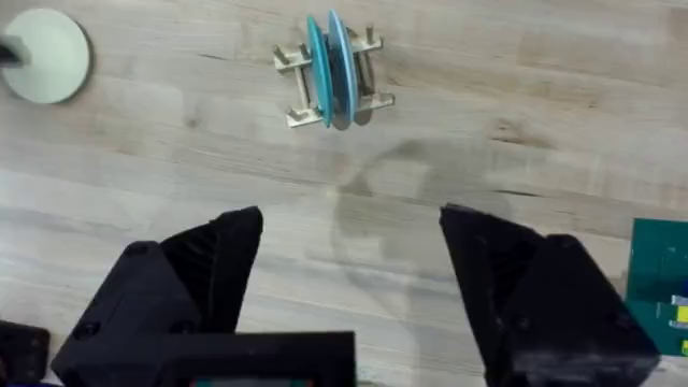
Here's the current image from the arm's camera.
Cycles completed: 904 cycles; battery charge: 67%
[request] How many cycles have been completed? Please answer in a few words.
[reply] 904 cycles
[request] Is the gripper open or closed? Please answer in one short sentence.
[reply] The gripper is open.
[request] Range to the rack at (296,56) in cm? Roughly is fine. Spell it out.
[reply] forty-six centimetres
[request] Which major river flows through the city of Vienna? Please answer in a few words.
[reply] The Danube
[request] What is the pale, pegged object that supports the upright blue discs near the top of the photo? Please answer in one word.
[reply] Rack
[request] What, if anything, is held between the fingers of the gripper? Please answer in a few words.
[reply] Nothing at all
